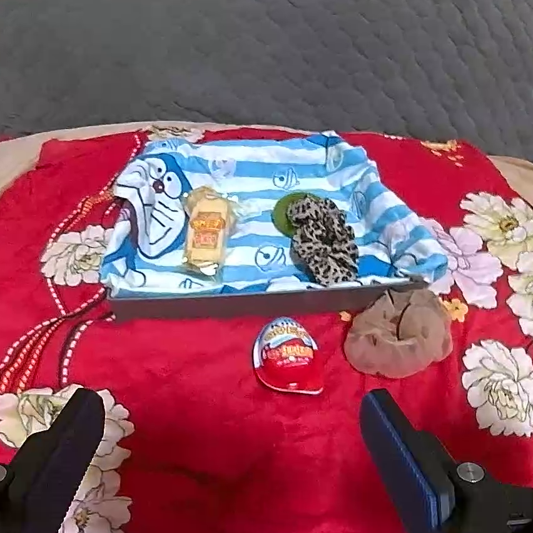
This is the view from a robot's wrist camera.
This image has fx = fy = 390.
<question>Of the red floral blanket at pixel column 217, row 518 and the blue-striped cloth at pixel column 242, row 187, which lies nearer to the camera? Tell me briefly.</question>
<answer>Closer: the red floral blanket</answer>
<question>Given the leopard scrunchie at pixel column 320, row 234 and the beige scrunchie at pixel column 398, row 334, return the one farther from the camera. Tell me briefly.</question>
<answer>The farther one is the leopard scrunchie.</answer>
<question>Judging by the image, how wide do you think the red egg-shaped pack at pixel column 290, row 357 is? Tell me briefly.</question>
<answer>About 53 mm, judging by the image.</answer>
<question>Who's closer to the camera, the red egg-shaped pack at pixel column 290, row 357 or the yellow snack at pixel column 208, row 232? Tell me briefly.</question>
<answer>It looks like the red egg-shaped pack is nearer.</answer>
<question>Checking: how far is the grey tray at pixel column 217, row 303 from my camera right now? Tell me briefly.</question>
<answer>It's roughly 350 mm from the lens.</answer>
